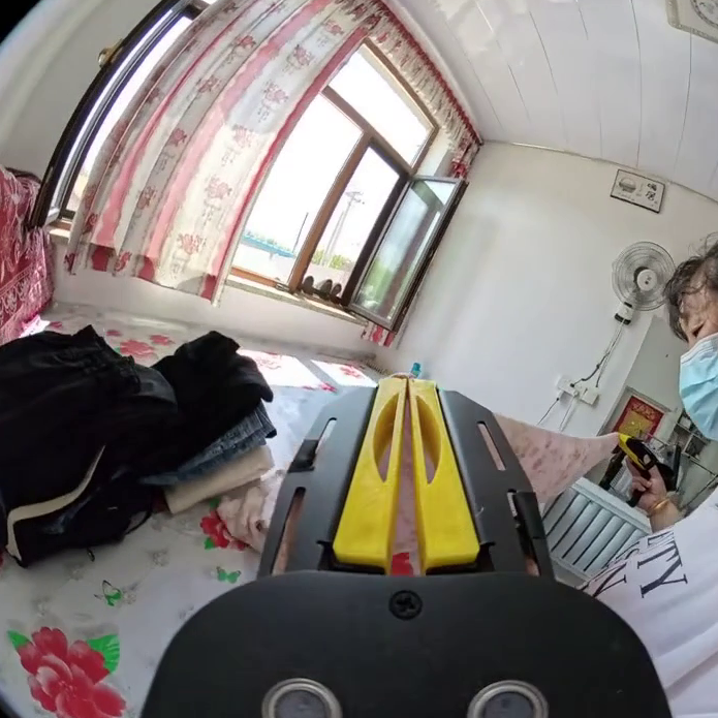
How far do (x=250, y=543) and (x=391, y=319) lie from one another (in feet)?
6.433

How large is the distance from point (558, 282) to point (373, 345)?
5.535ft

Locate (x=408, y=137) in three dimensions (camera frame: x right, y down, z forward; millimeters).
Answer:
(357, -2000, 2174)

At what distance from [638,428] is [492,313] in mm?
1442

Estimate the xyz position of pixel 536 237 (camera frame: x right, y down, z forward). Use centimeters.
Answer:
(138.1, -101.6, 193.1)

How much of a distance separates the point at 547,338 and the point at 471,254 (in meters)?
0.955

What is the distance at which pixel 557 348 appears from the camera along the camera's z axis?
177.6 cm

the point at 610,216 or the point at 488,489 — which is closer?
the point at 488,489

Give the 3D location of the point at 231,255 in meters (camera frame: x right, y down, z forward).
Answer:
(-0.738, -0.586, 1.551)

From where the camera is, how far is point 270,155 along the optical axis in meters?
1.402

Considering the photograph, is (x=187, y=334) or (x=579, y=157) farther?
(x=579, y=157)

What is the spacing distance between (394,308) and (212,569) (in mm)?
2213

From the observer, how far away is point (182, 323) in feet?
5.077

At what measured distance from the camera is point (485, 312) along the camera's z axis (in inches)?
84.34

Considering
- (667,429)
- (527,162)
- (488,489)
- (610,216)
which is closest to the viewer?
(488,489)

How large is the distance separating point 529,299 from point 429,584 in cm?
233.3

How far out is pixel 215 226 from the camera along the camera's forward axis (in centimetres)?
145.5

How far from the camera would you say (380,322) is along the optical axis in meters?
2.333

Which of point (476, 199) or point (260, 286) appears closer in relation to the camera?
point (260, 286)

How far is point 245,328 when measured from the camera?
72.67 inches

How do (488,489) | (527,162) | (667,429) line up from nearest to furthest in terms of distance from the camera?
(488,489) < (667,429) < (527,162)

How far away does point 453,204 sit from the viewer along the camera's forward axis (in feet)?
6.918

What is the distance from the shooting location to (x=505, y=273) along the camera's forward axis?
2066 millimetres
